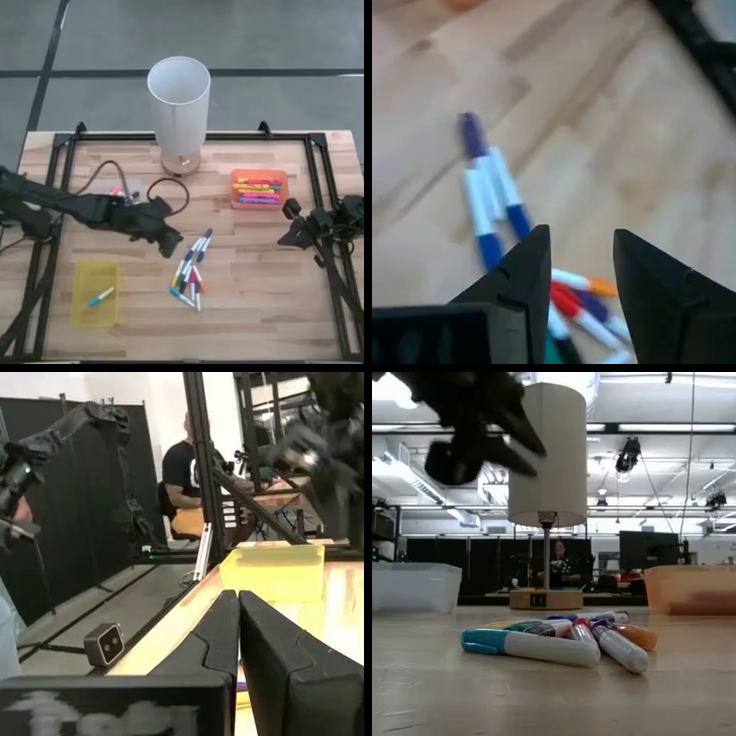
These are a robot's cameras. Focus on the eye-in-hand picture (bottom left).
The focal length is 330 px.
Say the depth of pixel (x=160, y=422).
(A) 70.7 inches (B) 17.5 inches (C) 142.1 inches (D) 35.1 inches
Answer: (C) 142.1 inches
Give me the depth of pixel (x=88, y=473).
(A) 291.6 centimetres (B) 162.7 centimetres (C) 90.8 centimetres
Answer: (A) 291.6 centimetres
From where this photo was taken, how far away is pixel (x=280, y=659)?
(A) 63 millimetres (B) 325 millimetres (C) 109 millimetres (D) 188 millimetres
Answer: (A) 63 millimetres
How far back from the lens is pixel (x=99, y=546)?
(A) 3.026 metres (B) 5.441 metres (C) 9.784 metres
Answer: (A) 3.026 metres
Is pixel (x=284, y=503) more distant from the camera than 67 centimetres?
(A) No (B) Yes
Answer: (B) Yes
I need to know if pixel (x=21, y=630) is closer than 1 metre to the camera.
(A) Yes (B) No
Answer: (B) No
